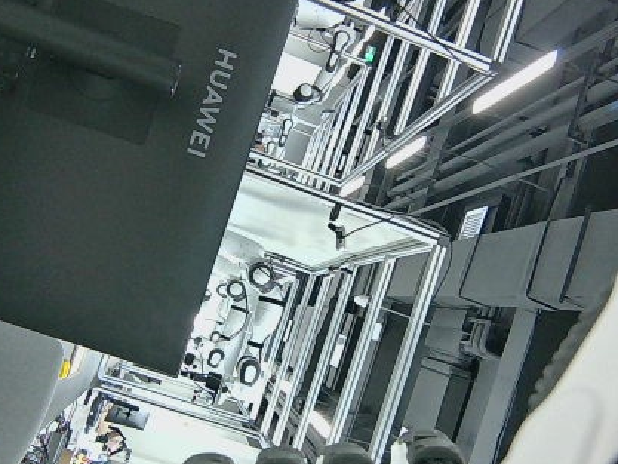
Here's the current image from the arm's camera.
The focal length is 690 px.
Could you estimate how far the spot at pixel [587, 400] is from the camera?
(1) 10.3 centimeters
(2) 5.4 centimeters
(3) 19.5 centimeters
(1) 10.3 centimeters
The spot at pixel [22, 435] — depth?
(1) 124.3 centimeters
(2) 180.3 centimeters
(2) 180.3 centimeters
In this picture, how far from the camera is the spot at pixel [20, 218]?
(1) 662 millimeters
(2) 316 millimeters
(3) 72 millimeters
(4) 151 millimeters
(1) 662 millimeters
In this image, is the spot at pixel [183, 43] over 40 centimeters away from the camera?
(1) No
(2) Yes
(2) Yes
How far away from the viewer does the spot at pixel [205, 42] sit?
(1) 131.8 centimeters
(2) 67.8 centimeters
(2) 67.8 centimeters
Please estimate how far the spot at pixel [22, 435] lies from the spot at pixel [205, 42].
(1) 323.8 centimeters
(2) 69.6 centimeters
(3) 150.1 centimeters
(3) 150.1 centimeters
